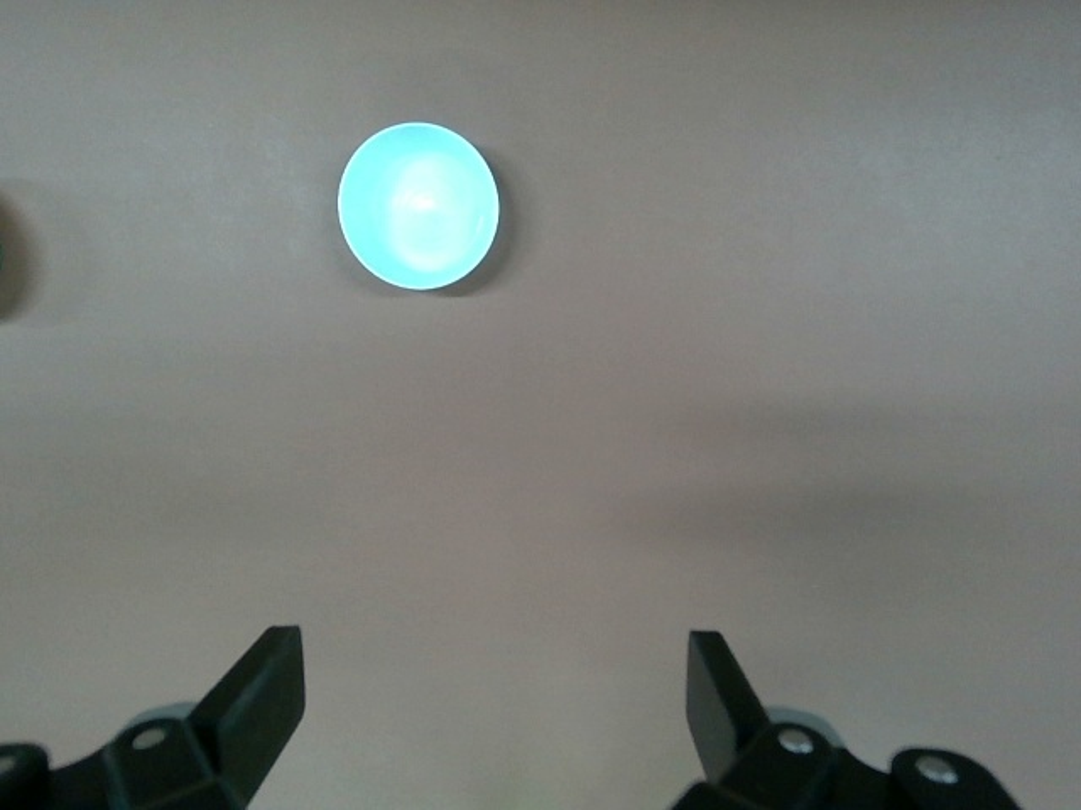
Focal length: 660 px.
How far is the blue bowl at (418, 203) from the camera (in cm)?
48.4
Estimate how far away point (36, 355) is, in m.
0.55
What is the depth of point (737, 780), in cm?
9.6
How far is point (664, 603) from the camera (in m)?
0.58
